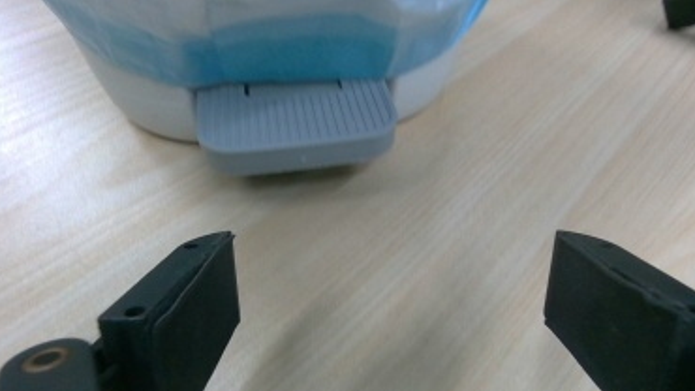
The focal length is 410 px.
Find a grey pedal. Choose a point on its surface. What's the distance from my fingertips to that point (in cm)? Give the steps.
Where the fingertips would meet: at (395, 251), depth: about 11.4 cm
Grey pedal: at (297, 125), depth: about 13.9 cm
Ahead = object depth - fingertip depth = 13.9 - 11.4 = 2.5 cm
Right of the fingertips: about -3.1 cm
Down from the fingertips: about -4.1 cm
Distance = sqrt(ahead^2 + right^2 + down^2) = sqrt(2.5^2 + (-3.1)^2 + (-4.1)^2) = 5.7 cm
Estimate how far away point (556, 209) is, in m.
0.166
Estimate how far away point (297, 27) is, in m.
0.127
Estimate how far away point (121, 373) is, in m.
0.061
